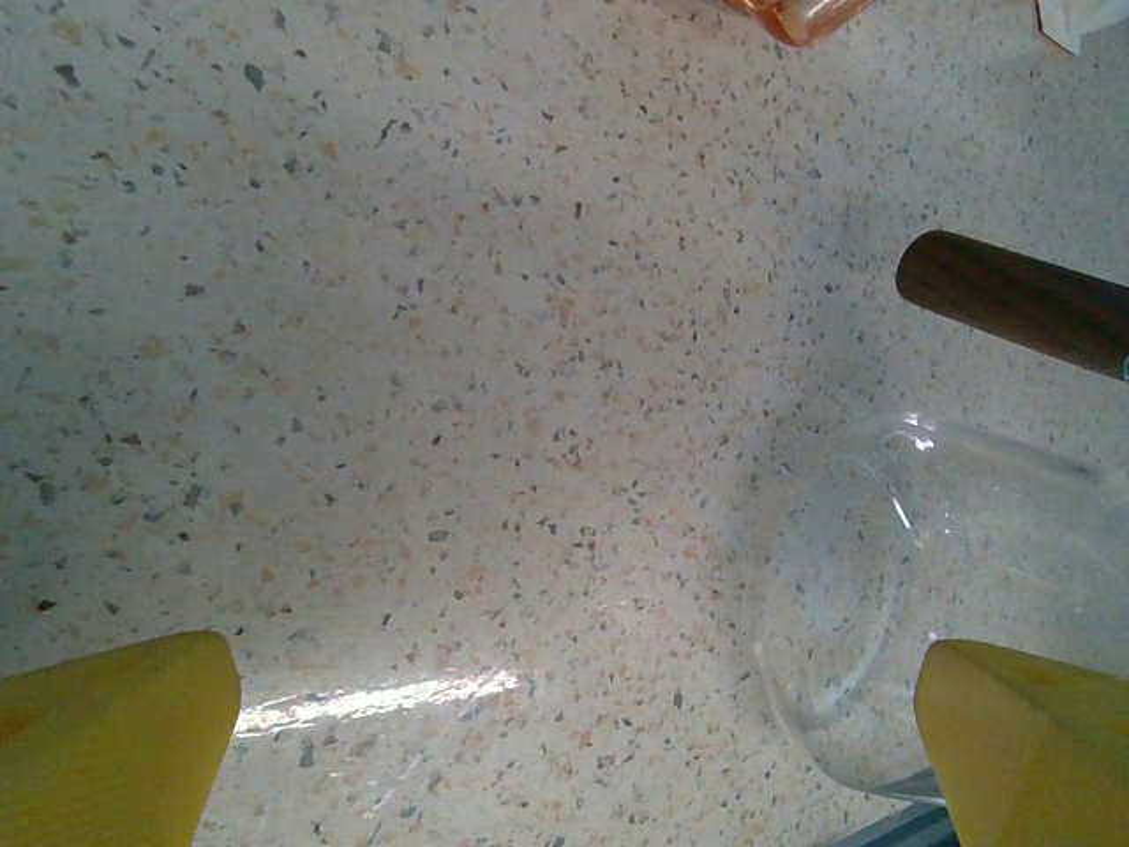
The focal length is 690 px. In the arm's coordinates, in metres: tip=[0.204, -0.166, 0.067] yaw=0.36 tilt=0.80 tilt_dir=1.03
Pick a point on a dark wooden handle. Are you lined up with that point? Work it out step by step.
Dark wooden handle: pixel (1064, 313)
Going straight down, the gripper lands at: (396, 588)
Error right in the picture ≈ 0.138 m
Error up in the picture ≈ 0.060 m
Picture right, in the arm's axes = (cos(yaw), sin(yaw)) = (cos(0.36), sin(0.36)) = (0.936, 0.352)
Picture up, in the arm's axes = (-sin(yaw), cos(yaw)) = (-0.352, 0.936)
Move = error right × picture right + error up × picture up = 0.138 × (0.936, 0.352) + 0.060 × (-0.352, 0.936) = (0.108, 0.105) m
New position = tip + move = (0.204, -0.166) + (0.108, 0.105) = (0.312, -0.061) m
Length of the move = √(0.108² + 0.105²) = 0.151 m
Lined up (within 0.02 m)? 0.151 ≥ 0.02, so no
